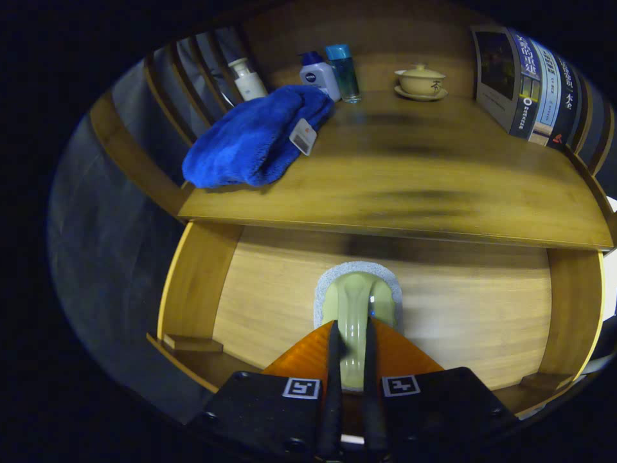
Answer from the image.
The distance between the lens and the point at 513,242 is 4.0 in.
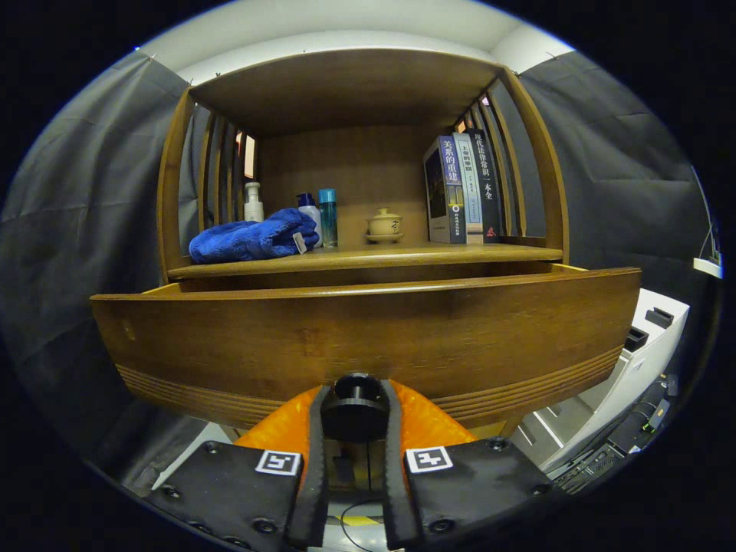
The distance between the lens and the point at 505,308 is 5.7 in.
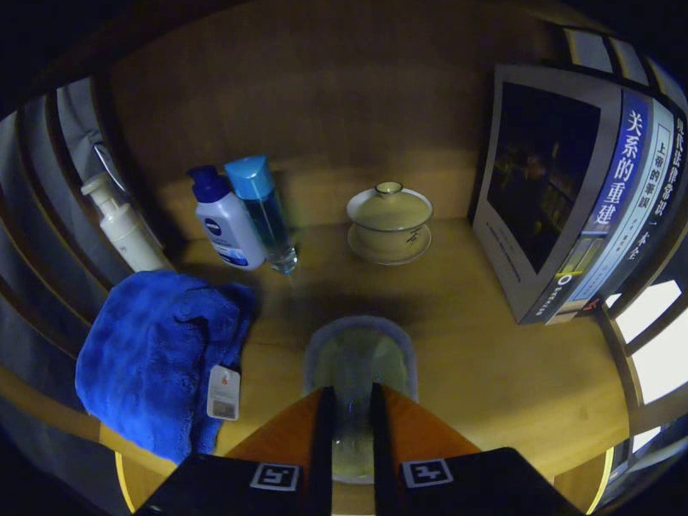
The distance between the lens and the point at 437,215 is 14.1 in.
